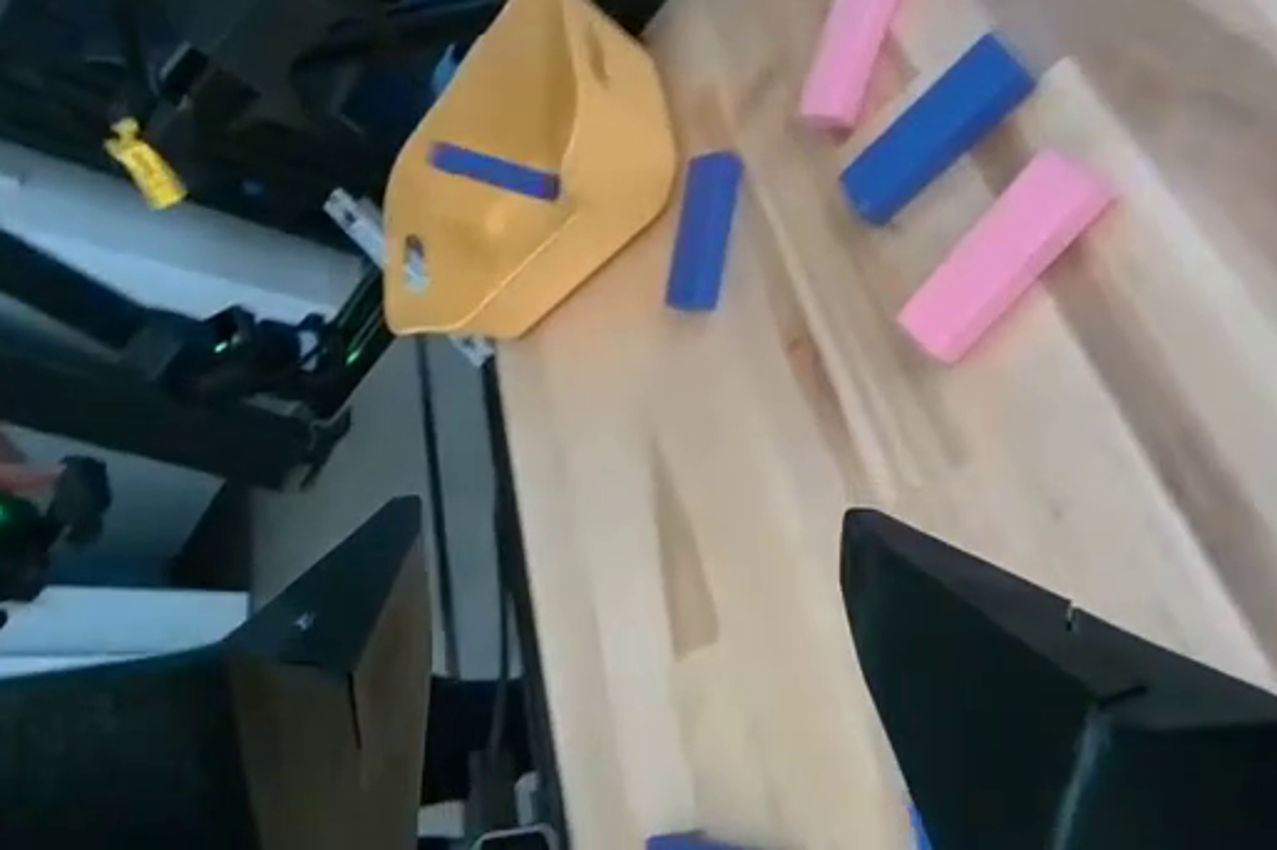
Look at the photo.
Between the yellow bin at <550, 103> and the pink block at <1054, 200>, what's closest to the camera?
the pink block

